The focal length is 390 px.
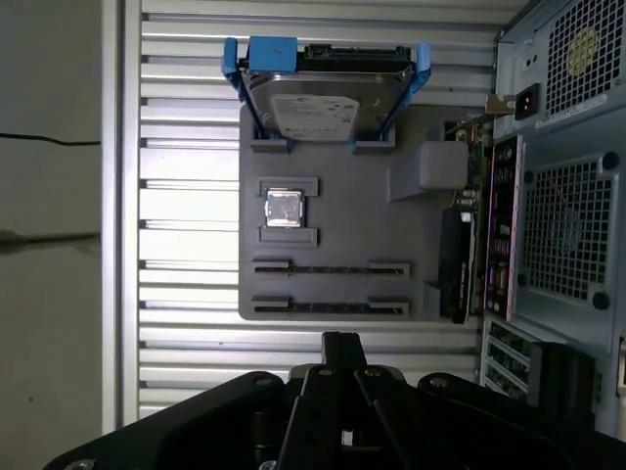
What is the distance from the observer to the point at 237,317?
1.247ft

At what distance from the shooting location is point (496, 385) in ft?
1.135

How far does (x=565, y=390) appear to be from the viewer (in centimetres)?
23.8

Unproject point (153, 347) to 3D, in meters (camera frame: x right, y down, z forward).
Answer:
(-0.160, 0.107, 0.382)

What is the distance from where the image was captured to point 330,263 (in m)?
0.371

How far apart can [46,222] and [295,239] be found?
116.5cm

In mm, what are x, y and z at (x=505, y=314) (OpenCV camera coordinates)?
(164, 65, 330)

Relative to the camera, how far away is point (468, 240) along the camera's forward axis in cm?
30.0

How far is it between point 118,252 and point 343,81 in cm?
27.9

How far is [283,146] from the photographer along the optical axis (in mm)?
335

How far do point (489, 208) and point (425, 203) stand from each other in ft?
0.200

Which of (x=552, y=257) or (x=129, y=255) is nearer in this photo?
(x=552, y=257)

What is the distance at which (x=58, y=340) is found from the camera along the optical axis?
121.2cm

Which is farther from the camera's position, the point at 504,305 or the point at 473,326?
the point at 473,326

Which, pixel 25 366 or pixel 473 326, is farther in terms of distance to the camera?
pixel 25 366

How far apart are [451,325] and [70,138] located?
1258 mm

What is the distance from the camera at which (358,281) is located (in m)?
0.372

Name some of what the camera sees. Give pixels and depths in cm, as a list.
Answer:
- gray tray [352, 206]: 36.9 cm
- ram [331, 267]: 37.1 cm
